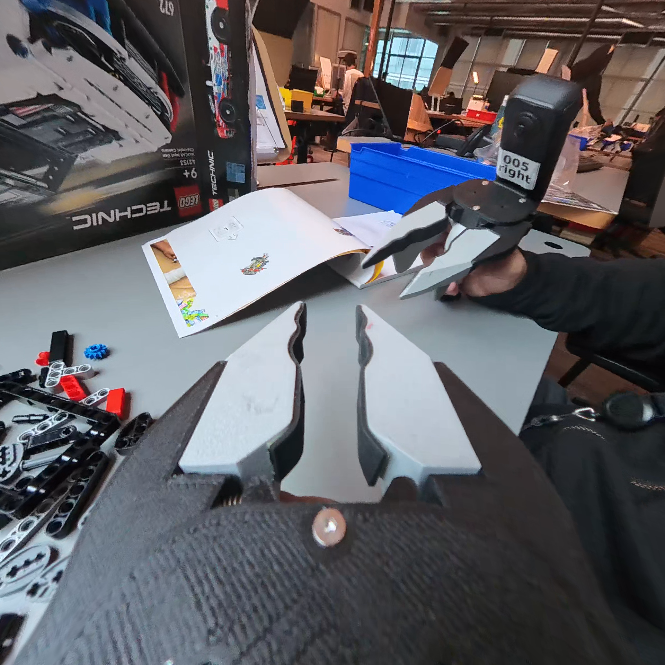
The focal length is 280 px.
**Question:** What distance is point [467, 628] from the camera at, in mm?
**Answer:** Depth: 40 mm.

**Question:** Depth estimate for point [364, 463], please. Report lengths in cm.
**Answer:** Its depth is about 7.8 cm.

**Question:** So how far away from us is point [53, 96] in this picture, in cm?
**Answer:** Approximately 25.8 cm.

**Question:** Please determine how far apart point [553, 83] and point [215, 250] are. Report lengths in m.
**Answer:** Around 0.324 m.

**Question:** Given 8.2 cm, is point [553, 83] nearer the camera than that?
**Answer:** No

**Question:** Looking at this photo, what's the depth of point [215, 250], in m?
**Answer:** Depth: 0.320 m.

